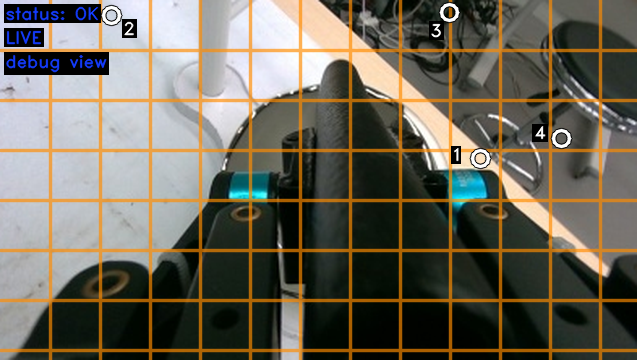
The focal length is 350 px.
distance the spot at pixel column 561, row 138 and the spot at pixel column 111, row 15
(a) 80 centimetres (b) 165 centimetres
b
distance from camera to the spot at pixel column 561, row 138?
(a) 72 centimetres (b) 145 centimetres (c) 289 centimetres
b
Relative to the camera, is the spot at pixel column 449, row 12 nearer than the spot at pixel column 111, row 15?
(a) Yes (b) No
b
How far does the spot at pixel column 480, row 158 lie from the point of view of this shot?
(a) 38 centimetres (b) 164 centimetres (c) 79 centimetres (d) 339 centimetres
a
